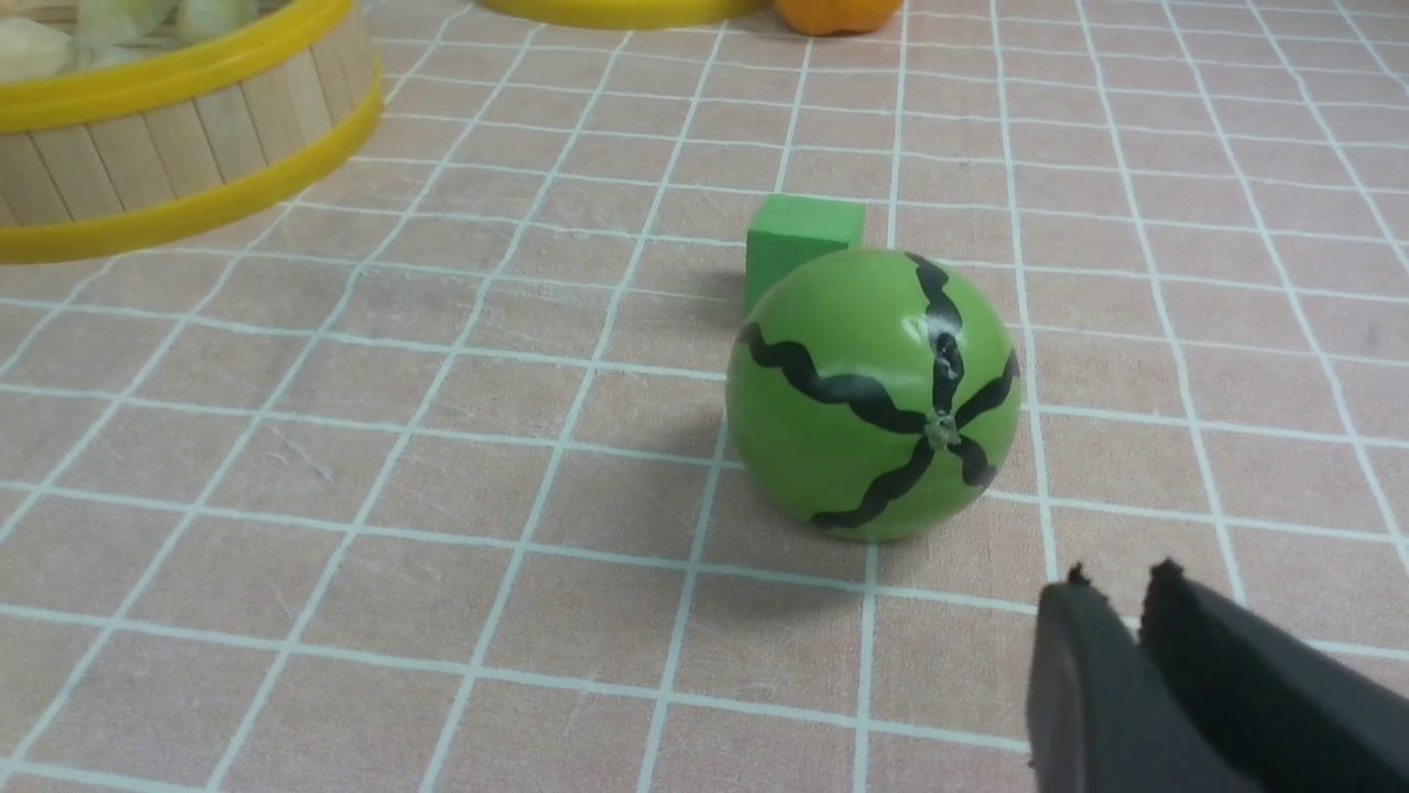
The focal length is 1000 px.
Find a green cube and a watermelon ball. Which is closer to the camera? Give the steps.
Green cube: pixel (805, 229), depth ≈ 32.9 cm
Watermelon ball: pixel (873, 394), depth ≈ 23.5 cm
Compare the depths: 23.5 < 32.9
Answer: watermelon ball
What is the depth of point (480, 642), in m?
0.263
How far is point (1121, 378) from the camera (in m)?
0.331
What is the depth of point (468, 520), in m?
0.294
